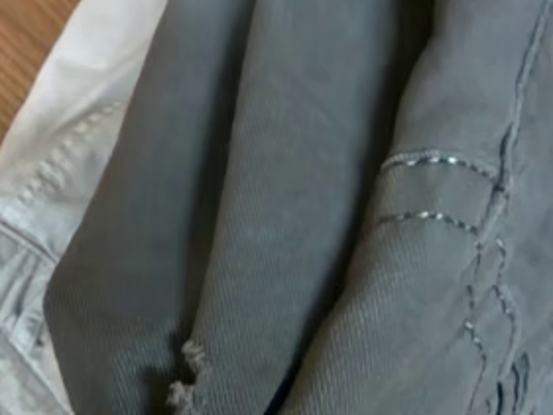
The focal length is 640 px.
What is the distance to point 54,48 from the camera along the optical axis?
315mm

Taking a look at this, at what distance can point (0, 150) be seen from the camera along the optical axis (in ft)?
0.988

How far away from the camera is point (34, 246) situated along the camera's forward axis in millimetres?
261

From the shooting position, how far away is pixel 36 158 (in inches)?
10.55

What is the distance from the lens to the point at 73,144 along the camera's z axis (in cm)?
26.8
